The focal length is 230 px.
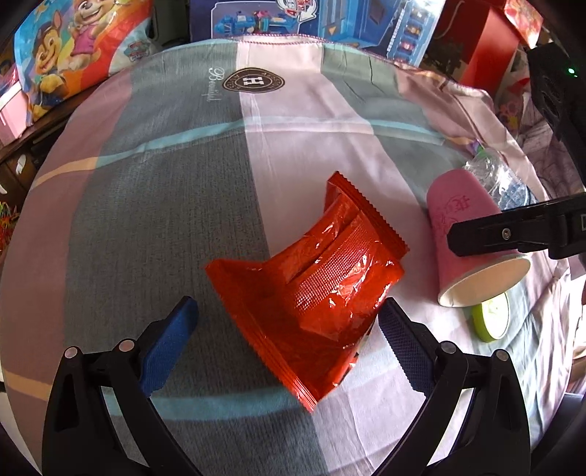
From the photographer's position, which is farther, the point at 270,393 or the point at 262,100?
the point at 262,100

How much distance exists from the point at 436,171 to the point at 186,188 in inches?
9.51

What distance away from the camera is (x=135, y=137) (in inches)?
6.83

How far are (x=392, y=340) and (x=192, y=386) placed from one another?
10.5cm

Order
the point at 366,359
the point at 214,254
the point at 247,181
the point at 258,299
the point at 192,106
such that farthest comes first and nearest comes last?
1. the point at 192,106
2. the point at 247,181
3. the point at 214,254
4. the point at 366,359
5. the point at 258,299

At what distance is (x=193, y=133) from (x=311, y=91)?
0.16m

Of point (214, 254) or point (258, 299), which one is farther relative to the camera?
point (214, 254)

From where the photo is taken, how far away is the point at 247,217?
14.1 cm

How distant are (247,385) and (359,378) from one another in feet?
0.20

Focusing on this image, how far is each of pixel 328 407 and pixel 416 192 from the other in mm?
179

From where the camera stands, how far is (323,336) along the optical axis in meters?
0.08

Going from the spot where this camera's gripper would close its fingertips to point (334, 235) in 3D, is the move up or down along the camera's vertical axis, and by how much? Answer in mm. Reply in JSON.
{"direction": "up", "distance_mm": 36}

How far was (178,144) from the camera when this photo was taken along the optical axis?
17.0 centimetres

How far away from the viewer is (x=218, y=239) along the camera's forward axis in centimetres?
13.3

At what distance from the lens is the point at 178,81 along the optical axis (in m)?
0.23

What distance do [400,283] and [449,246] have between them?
0.04 metres

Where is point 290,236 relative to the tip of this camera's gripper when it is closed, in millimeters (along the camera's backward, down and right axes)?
(-7, -35, 3)

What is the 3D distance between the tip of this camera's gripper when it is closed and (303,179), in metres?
0.08

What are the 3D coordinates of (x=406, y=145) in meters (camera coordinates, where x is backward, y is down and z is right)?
(-0.208, -0.103, 0.133)

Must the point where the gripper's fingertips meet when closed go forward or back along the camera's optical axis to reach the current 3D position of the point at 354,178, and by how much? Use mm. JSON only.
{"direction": "forward", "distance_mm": 38}

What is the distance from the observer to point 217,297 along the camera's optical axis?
11.7 cm

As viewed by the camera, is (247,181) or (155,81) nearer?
(247,181)

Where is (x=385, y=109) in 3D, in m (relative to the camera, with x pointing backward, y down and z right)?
(-0.244, -0.171, 0.133)

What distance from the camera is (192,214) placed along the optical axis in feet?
0.46

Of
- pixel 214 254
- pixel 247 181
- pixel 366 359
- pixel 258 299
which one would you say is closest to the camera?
pixel 258 299

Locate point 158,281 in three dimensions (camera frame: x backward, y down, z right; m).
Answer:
(-0.116, 0.026, -0.076)

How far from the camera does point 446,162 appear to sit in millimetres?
210
